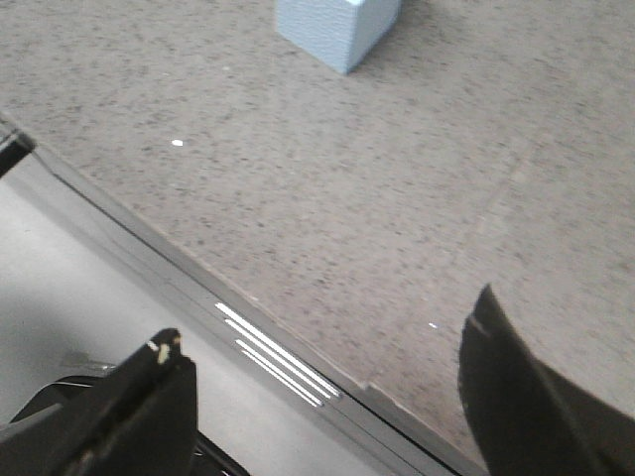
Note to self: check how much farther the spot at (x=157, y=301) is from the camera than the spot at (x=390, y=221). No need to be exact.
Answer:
I'd say 89 cm.
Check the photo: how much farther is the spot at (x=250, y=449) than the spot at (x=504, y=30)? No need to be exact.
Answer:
Roughly 70 cm farther from the camera.
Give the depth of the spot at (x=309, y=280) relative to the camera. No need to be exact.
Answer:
That's 27 cm.
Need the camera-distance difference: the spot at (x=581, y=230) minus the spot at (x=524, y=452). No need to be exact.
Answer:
It's 21 cm farther away.
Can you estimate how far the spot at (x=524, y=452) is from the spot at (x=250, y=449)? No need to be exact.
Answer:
Somewhere around 107 cm.
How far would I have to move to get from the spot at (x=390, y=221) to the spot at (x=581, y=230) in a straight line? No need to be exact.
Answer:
They're about 12 cm apart.
